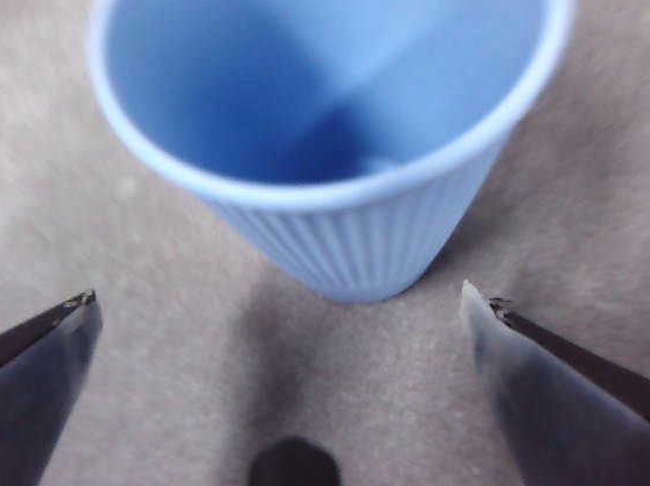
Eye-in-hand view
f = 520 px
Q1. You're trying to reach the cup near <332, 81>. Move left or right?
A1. Right.

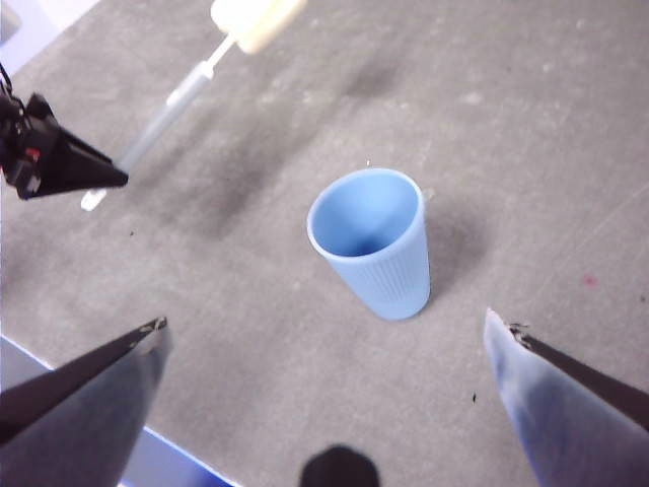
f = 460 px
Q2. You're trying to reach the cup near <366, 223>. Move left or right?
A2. Right.

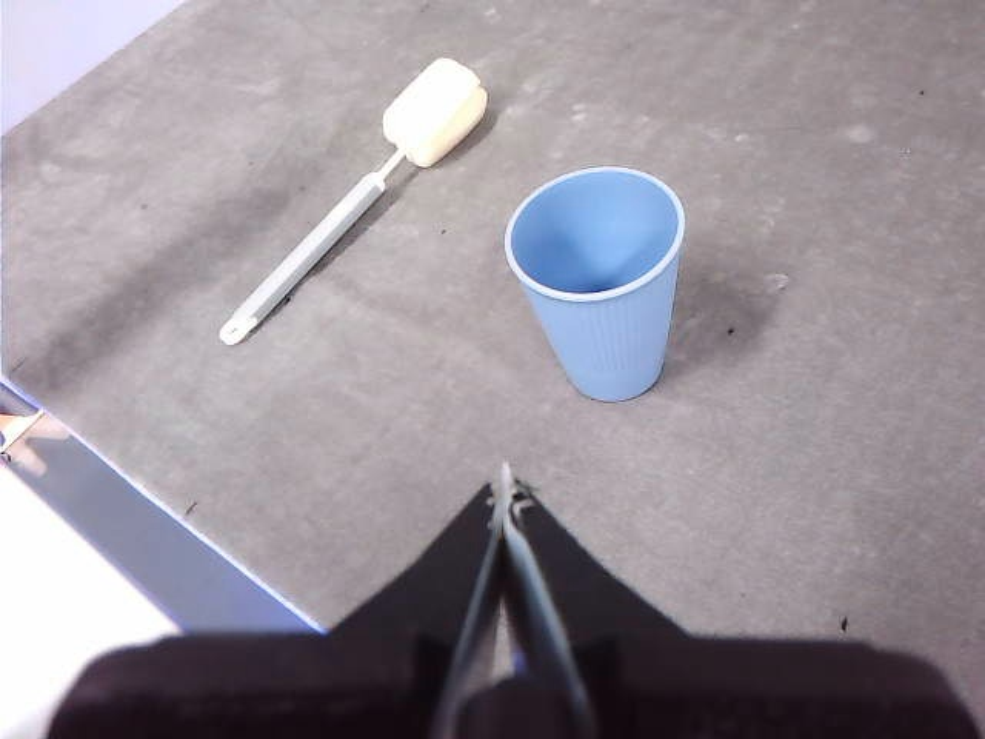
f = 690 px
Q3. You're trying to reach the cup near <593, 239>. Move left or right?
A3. Right.

